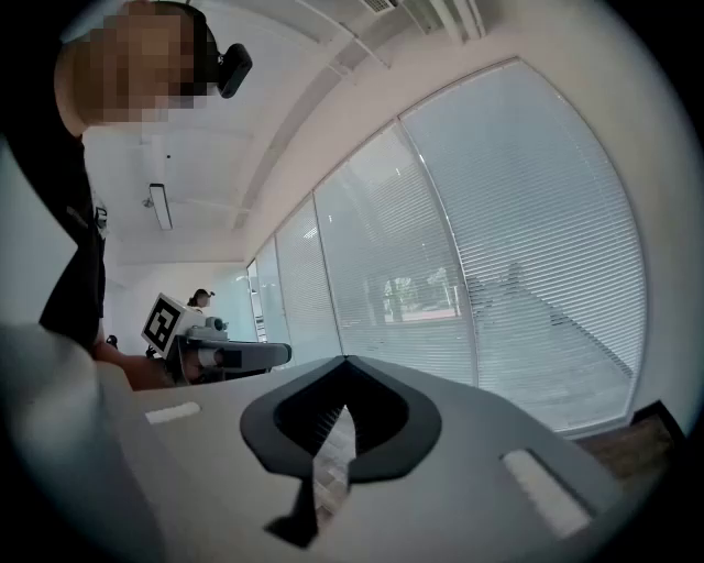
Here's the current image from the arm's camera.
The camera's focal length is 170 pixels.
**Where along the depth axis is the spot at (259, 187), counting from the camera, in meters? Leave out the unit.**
2.674

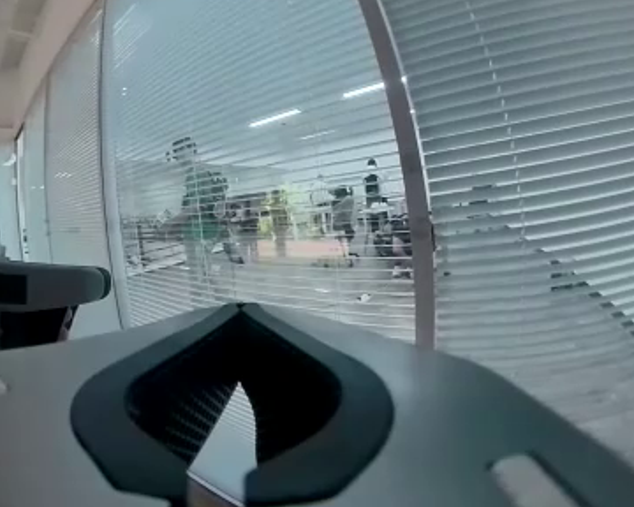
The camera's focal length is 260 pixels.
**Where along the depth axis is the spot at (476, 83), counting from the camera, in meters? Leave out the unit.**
0.354

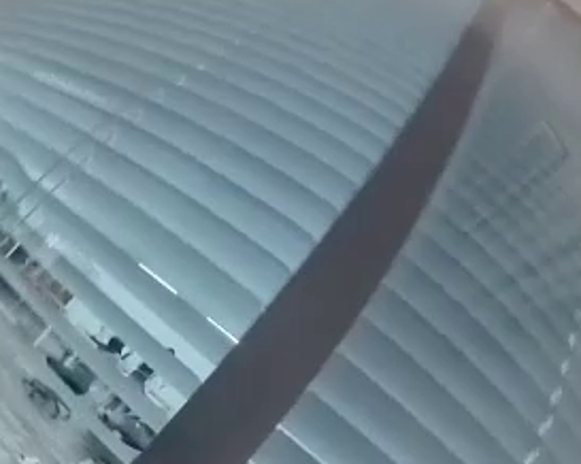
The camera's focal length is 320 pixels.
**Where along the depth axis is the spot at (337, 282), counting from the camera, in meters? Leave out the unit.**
0.150

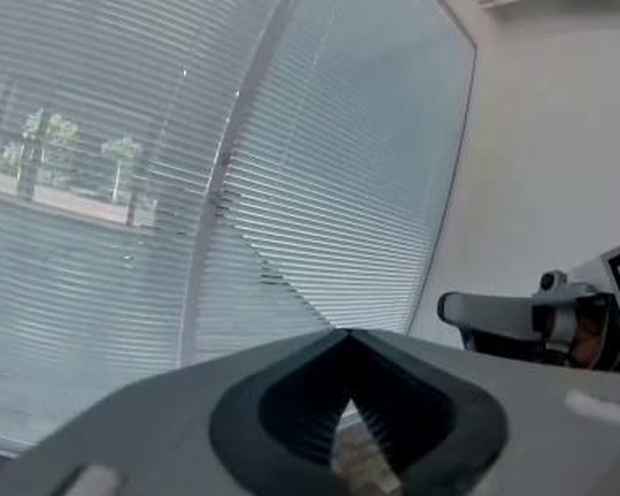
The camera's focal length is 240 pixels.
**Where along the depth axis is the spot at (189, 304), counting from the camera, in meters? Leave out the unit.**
0.663

